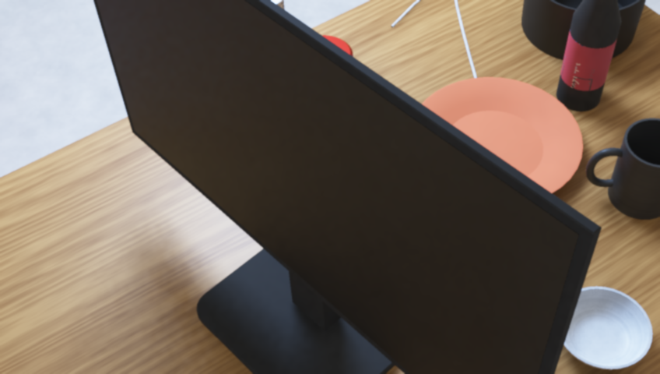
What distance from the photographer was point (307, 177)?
819mm

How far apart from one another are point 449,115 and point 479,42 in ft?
0.537

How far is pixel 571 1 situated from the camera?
4.590ft

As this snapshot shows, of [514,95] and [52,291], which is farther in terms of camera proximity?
[514,95]

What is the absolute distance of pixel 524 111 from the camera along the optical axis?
1254 millimetres

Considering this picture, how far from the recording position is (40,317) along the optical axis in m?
1.084

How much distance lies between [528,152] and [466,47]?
0.213 m

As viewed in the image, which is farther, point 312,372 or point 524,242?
point 312,372

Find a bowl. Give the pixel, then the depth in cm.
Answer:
(608, 329), 104.3 cm

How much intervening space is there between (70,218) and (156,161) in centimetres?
13.5

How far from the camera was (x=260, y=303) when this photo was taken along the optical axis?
1.074 m

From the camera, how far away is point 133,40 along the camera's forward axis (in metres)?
0.948

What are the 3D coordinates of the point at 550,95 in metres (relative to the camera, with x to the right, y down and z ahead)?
(0.299, -0.124, 1.253)

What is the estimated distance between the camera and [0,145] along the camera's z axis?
2.094 meters

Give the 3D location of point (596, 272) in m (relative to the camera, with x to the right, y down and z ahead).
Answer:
(0.316, 0.101, 1.096)

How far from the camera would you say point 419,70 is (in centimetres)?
132.2

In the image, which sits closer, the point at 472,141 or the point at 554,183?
the point at 472,141

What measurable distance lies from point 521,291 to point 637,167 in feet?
1.606
